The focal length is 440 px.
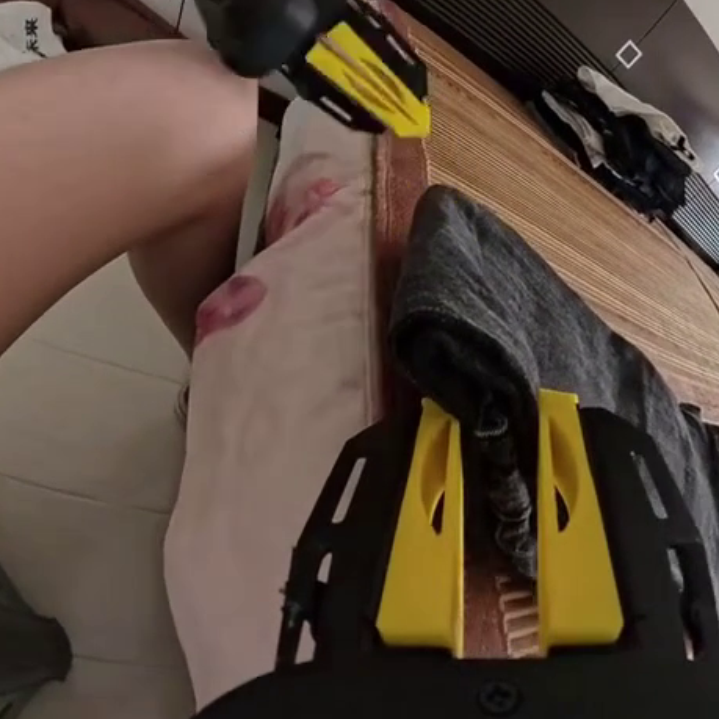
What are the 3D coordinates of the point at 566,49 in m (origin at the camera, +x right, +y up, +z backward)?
(0.611, 1.049, -1.133)

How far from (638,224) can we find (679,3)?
36.16 inches

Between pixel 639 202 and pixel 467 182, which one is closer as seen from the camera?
pixel 467 182

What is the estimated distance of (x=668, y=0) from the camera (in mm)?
929

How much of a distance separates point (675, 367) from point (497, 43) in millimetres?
1181

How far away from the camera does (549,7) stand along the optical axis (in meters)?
1.04

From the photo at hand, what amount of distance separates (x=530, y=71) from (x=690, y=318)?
997 mm

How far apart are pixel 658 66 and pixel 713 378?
4.071 ft

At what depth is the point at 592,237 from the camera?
74.8 cm

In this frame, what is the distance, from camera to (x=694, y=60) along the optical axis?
106.4 centimetres

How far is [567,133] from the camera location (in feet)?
3.49

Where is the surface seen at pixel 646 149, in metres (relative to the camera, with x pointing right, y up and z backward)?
(0.727, 0.574, -0.913)

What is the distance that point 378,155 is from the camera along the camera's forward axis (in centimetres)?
42.8

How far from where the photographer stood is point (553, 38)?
3.655 ft

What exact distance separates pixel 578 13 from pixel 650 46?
31.5 centimetres

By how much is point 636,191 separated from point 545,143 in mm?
376

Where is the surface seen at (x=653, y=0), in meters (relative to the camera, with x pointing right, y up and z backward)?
(0.879, 1.240, -0.943)

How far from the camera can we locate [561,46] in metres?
1.13

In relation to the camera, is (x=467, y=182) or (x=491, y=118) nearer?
(x=467, y=182)

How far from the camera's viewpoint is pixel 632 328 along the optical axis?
24.01 inches
